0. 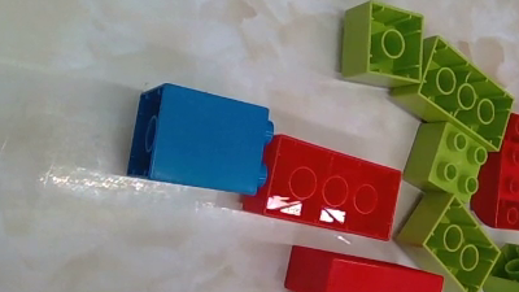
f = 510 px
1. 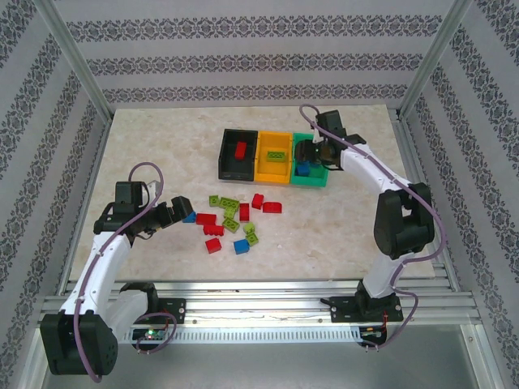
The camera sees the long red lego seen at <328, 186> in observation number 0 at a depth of 21 cm.
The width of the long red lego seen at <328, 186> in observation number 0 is 3 cm.
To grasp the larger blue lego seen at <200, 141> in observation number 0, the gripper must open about 3 cm.
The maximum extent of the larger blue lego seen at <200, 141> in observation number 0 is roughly 5 cm.
